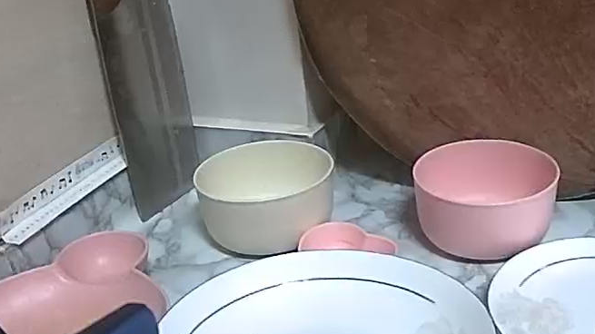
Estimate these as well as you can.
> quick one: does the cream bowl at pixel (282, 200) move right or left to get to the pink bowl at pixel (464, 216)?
right
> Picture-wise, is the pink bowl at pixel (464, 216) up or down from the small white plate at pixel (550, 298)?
up
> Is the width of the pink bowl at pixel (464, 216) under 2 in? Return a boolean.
False
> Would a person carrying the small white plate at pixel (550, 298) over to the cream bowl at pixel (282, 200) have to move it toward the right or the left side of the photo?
left
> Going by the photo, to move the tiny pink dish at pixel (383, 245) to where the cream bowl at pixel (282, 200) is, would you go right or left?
left
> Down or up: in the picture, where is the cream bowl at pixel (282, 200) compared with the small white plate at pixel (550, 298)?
up
